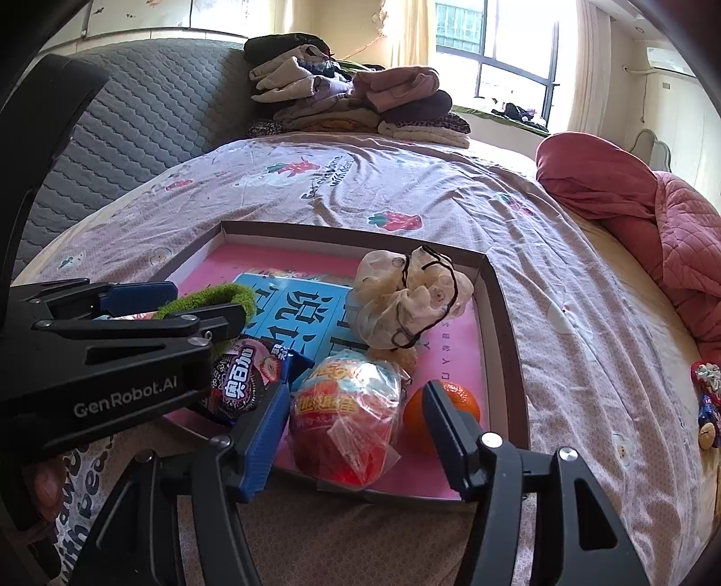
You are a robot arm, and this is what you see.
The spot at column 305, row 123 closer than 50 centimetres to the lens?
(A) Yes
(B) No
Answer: (B) No
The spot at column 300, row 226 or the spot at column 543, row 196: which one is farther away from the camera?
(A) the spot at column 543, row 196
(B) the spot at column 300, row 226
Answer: (A) the spot at column 543, row 196
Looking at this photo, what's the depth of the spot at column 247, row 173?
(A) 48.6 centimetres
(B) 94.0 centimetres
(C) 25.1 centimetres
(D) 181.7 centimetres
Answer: (A) 48.6 centimetres
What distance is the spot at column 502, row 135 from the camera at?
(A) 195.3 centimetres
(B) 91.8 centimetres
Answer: (A) 195.3 centimetres
